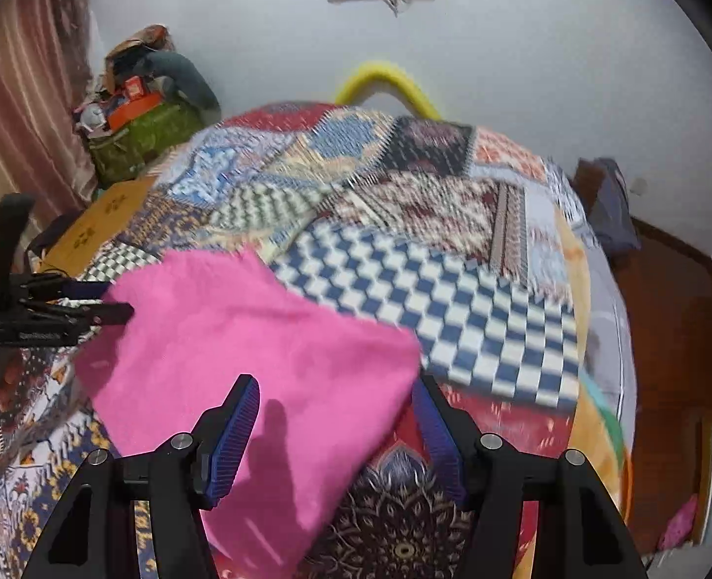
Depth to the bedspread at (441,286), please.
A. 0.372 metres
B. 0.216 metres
B.
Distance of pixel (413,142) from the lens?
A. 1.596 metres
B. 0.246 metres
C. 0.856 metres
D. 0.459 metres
D.
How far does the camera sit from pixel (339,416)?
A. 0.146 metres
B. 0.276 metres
A.
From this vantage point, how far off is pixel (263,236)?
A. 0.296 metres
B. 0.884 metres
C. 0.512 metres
A.
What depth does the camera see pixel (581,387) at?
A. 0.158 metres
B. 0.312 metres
A.
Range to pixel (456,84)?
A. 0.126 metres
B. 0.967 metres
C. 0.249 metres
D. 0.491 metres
B.
